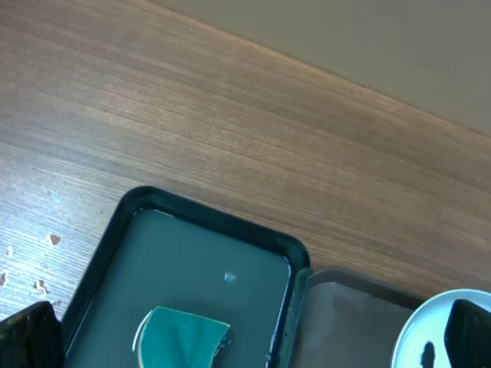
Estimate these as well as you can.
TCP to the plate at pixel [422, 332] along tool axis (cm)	20.4
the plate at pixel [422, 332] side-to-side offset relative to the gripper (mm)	right 165
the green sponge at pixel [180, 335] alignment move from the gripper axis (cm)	left 6.2 and down 18.5
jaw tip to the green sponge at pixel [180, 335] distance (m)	0.255
